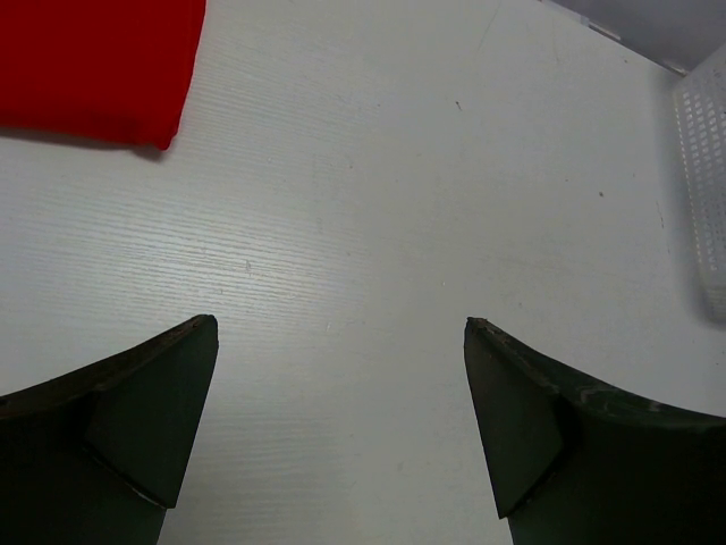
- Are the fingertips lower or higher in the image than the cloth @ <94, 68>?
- Lower.
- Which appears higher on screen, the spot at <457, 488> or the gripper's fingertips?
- The gripper's fingertips.
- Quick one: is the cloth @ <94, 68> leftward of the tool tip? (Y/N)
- Y.
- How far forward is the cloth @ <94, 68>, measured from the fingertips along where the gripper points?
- 7.3 inches.
